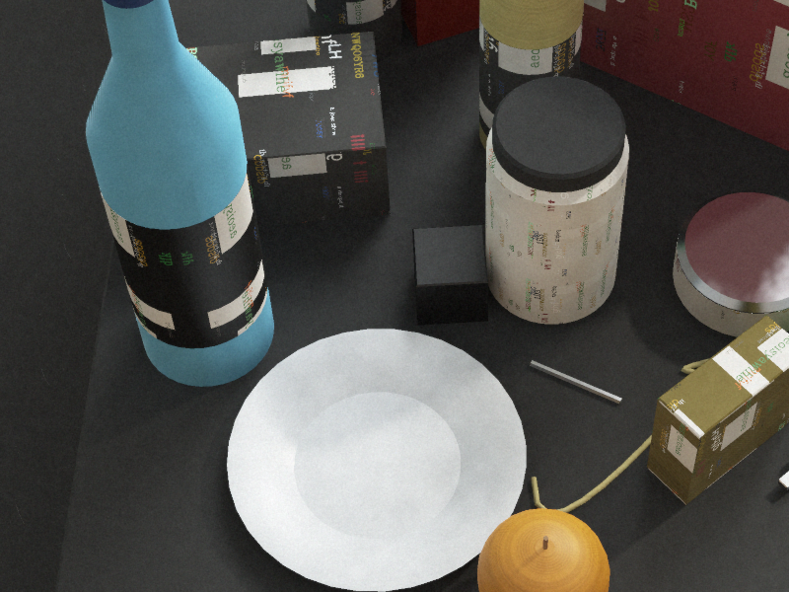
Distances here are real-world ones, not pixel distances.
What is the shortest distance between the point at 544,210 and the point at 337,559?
212 millimetres

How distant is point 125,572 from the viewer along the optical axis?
96.4 centimetres

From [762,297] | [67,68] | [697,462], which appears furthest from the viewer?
[67,68]

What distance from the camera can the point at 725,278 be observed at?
1013 mm

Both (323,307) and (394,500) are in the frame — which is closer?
(394,500)

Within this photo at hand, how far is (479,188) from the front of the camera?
1099mm

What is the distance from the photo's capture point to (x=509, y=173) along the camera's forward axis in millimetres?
944

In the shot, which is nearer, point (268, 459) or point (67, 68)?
point (268, 459)

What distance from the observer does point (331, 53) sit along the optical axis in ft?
3.54

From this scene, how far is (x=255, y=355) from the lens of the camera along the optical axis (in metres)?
1.03

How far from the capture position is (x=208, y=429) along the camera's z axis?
1.01m

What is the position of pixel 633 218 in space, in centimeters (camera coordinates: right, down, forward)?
(14.3, -4.6, 108.2)

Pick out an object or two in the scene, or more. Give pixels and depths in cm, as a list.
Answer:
- jar (554, 198): 94.2 cm

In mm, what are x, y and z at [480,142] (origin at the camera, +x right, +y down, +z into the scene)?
(53, -95, 1119)

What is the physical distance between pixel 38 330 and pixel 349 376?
1.03 metres

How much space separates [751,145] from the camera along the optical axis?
1110 millimetres

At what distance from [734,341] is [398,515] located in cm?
20.0

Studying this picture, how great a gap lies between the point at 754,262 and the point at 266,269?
283 mm
